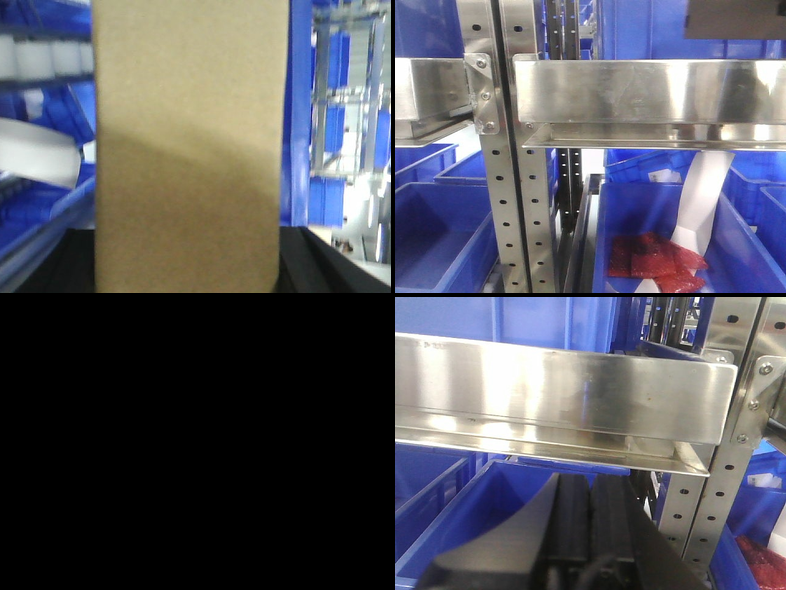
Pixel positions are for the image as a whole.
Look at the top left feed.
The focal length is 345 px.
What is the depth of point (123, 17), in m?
0.09
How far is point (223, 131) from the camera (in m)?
0.09
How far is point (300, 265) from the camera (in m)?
0.09
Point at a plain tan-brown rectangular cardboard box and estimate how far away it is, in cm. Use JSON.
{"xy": [189, 169], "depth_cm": 9.1}
